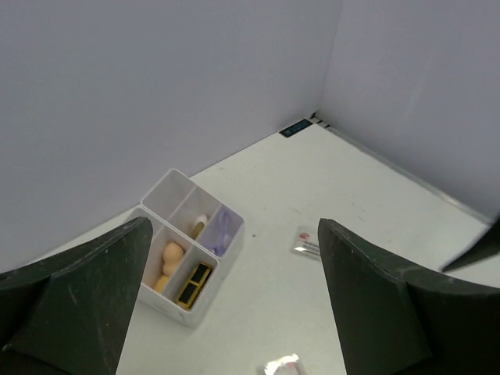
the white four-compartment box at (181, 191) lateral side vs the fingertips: left
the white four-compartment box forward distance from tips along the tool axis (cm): 27.0
